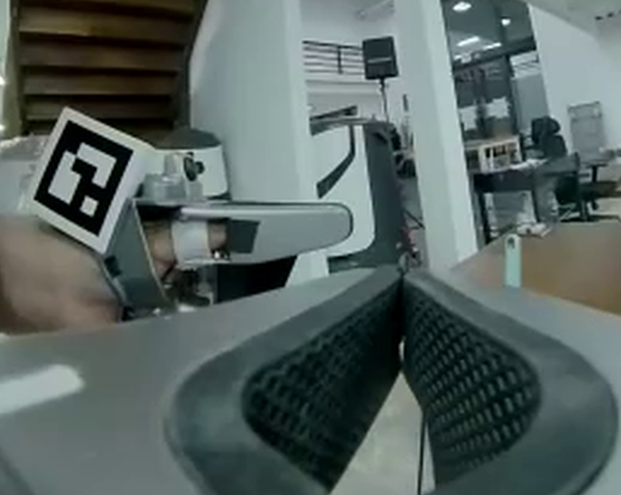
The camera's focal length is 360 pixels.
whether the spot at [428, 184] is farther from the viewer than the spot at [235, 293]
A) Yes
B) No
A) Yes
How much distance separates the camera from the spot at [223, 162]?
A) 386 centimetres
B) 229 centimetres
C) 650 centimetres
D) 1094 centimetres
B) 229 centimetres
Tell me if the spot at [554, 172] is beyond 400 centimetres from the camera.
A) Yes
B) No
B) No
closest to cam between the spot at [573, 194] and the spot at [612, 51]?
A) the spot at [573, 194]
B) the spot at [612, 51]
A) the spot at [573, 194]
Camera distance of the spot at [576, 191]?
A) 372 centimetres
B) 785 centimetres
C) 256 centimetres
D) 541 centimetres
C) 256 centimetres
